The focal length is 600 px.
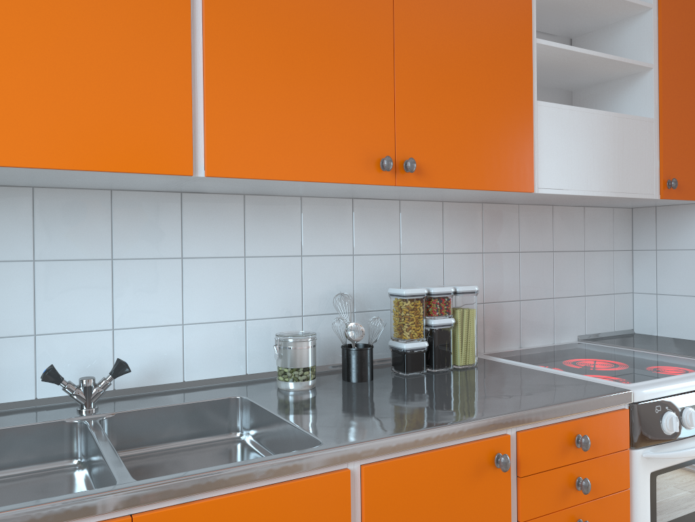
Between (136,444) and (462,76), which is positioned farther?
(462,76)

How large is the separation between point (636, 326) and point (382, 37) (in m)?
1.83

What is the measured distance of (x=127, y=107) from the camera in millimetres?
1271

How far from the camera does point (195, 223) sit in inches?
67.2

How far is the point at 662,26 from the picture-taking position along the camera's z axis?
2.16 meters

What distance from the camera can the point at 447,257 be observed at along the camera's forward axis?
215 cm

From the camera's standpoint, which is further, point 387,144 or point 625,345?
point 625,345

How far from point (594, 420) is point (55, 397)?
1.37m

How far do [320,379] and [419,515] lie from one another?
23.2 inches

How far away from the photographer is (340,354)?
1.93 meters

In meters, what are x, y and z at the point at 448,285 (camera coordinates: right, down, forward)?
(0.39, 0.10, 1.98)

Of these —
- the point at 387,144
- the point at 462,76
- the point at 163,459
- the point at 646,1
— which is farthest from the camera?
the point at 646,1

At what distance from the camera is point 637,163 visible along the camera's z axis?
6.94 feet

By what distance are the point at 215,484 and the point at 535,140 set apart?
1.40 m

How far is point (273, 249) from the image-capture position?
182cm

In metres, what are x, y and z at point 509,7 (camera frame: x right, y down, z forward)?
(0.54, -0.74, 1.80)

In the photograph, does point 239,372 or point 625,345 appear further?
point 625,345

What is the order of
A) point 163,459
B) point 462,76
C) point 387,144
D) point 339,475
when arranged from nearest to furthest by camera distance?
1. point 339,475
2. point 163,459
3. point 387,144
4. point 462,76

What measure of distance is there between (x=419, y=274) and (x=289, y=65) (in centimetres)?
92

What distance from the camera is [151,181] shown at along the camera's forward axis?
4.72 feet

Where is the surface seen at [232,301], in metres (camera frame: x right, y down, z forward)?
(-0.28, 0.14, 1.76)

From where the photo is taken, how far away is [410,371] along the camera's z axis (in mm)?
1809

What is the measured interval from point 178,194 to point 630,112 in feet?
5.51
